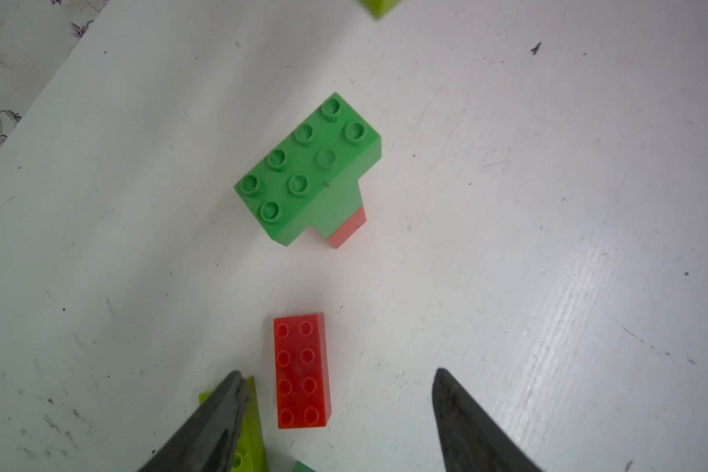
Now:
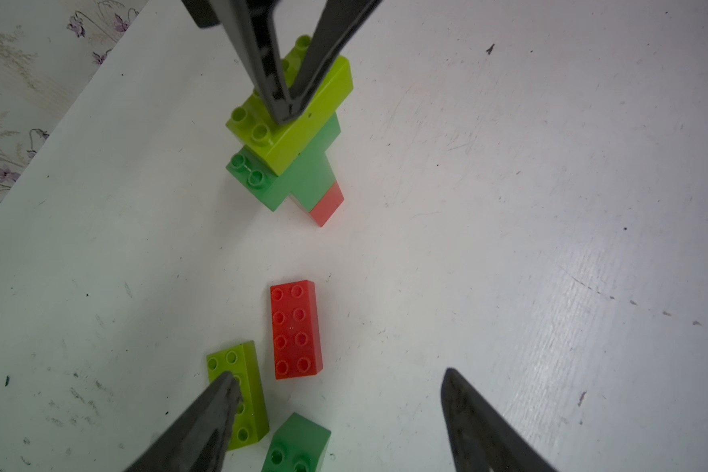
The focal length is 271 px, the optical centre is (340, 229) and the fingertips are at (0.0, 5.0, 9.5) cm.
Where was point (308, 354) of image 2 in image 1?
[317, 404]
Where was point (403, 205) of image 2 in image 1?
[429, 229]
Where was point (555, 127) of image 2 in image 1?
[609, 147]
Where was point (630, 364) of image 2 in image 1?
[685, 432]
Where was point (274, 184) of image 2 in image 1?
[293, 220]
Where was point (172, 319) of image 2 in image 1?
[159, 345]
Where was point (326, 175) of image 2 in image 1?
[353, 202]
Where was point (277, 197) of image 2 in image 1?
[293, 232]
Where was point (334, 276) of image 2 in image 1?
[347, 307]
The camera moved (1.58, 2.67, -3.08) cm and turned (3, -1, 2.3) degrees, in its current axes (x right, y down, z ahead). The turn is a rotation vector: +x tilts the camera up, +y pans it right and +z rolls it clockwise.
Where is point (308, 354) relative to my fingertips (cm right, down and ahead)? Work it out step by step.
In image 1: (317, 404)
Lens distortion: small
With the camera's turn undone = (317, 404) rotated by (-3, 1, -2.3) degrees = (329, 425)
Disparity in y = 425 - 354 = 71 px
Pixels from centre = 425 - 229 = 196 px
Depth = (focal length * move down - pixels from centre * move ahead) / disparity = (271 * 2.67 - 196 * (-3.08)) / 71 = (723.57 - (-603.68)) / 71 = 1327.25 / 71 = 18.7 cm
Right of the camera ≈ -2.2 cm
Down from the camera ≈ 8.1 cm
From the fingertips = (right, down, depth) - fingertips = (-2.2, 8.1, 18.7) - (0.0, 5.0, 9.5) = (-2.2, 3.1, 9.2) cm
Between the fingers? no
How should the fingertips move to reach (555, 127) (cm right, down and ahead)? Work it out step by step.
In image 1: (609, 147)
Lens distortion: small
With the camera's turn undone = (609, 147) rotated by (-3, 1, -2.3) degrees = (611, 150)
Disparity in x = 611 - 555 = 56 px
Pixels from centre = 611 - 340 = 271 px
Depth = (focal length * move right - pixels from centre * move ahead) / disparity = (271 * 1.58 - 271 * (-3.08)) / 56 = (428.18 - (-834.68)) / 56 = 1262.86 / 56 = 22.6 cm
Right of the camera ≈ 18.0 cm
Down from the camera ≈ -8.0 cm
From the fingertips = (right, down, depth) - fingertips = (18.0, -8.0, 22.6) - (0.0, 5.0, 9.5) = (18.0, -13.0, 13.1) cm
Between the fingers? no
